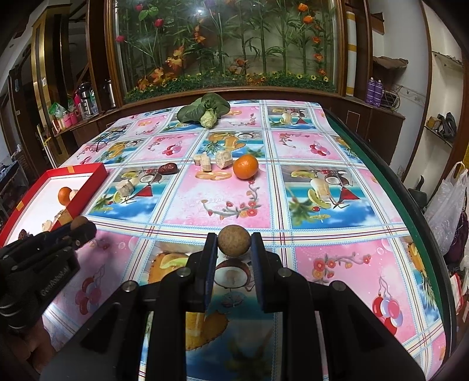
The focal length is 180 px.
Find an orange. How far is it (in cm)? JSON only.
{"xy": [246, 166], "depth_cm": 23.5}
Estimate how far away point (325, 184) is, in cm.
23.4
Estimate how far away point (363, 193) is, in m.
0.214
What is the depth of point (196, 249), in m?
0.169
